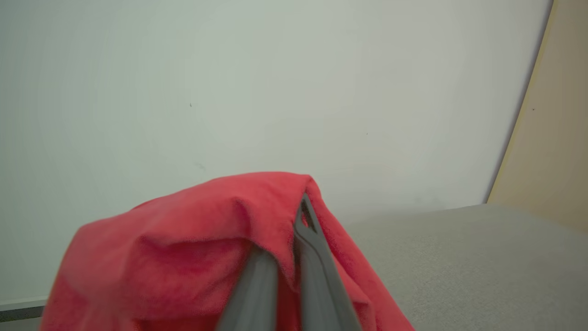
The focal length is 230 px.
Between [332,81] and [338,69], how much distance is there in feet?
0.13

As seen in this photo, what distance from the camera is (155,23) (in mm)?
476

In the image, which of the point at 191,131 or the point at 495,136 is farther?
the point at 495,136

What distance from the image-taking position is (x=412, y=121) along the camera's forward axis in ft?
2.62

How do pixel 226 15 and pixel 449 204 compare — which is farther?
pixel 449 204

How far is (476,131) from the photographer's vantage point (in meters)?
0.94

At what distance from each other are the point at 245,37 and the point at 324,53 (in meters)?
0.22

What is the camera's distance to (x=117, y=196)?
1.835 ft

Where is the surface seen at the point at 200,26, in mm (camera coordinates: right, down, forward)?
(-214, -364, 508)

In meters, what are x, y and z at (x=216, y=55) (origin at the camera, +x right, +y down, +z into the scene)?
(-0.187, -0.312, 0.537)

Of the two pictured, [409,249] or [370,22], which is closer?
[409,249]

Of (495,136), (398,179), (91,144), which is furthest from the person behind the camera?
(495,136)

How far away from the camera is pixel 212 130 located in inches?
23.13

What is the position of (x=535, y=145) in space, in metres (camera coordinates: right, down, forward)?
(0.997, -0.160, 0.871)

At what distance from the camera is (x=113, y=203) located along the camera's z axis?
0.56 meters

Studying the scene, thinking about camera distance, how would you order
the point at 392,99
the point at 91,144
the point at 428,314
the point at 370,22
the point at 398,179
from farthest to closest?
1. the point at 398,179
2. the point at 392,99
3. the point at 370,22
4. the point at 91,144
5. the point at 428,314

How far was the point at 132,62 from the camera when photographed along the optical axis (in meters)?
0.48

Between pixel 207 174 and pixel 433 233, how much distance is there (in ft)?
1.89

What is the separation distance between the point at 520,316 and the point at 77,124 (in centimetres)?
86.8

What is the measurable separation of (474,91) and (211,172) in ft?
3.36

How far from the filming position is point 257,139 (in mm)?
636

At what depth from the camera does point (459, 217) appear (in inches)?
22.36

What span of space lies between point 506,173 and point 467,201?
206 millimetres
